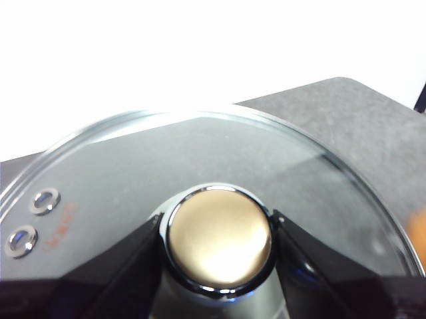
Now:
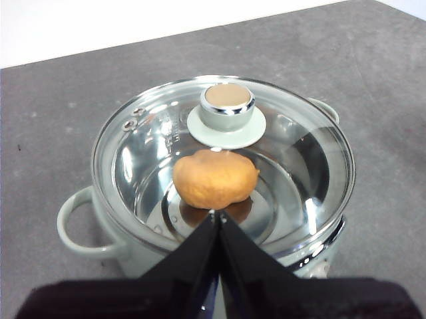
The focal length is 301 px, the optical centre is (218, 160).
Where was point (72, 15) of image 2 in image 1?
[74, 113]
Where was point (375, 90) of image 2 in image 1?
hidden
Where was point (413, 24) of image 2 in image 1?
[387, 105]
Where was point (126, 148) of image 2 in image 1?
hidden
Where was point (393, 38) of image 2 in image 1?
[369, 122]
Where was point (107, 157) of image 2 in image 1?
hidden
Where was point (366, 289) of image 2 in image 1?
on the gripper
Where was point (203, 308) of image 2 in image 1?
on the gripper
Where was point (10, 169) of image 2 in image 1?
hidden
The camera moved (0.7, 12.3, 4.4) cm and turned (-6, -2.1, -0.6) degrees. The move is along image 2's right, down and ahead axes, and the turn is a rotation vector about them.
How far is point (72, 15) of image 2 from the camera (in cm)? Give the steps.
In image 1: (74, 113)
Lens distortion: small
With the camera's turn undone = (74, 113) rotated by (6, 2.1, 0.6) degrees = (85, 80)
Disparity in y = 80 - 15 = 65 px
Pixels from centre = 80 - 160 = -80 px
Depth = (focal length · move down - pixels from centre · move ahead) / disparity = (301 · 12.3 - (-80) · 4.4) / 65 = (3702.3 - (-352)) / 65 = 4054.3 / 65 = 62.4 cm
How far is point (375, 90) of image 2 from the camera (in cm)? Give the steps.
In image 1: hidden, so can't triangulate
Depth by eye ≈ 60.8 cm
